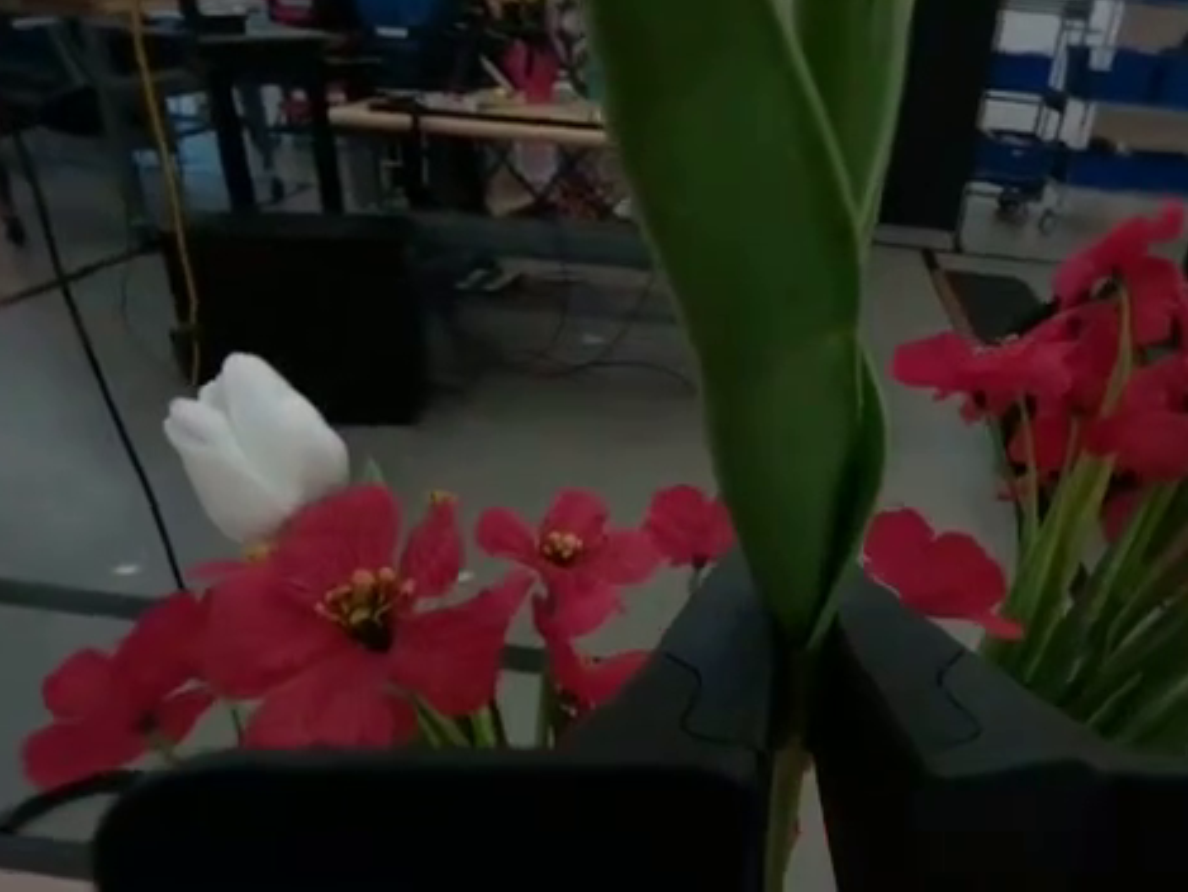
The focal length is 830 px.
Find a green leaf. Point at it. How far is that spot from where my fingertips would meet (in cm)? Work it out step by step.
Where the fingertips would meet: at (787, 582), depth ~ 10.9 cm
Green leaf: at (728, 143), depth ~ 7.4 cm
Ahead = object depth - fingertip depth = 7.4 - 10.9 = -3.5 cm
Right of the fingertips ~ -0.9 cm
Down from the fingertips ~ -4.5 cm
Total distance = sqrt(ahead**2 + right**2 + down**2) = sqrt((-3.5)**2 + (-0.9)**2 + (-4.5)**2) = 5.8 cm
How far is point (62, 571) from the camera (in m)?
1.860
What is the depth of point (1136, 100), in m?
3.131
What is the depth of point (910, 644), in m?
0.077
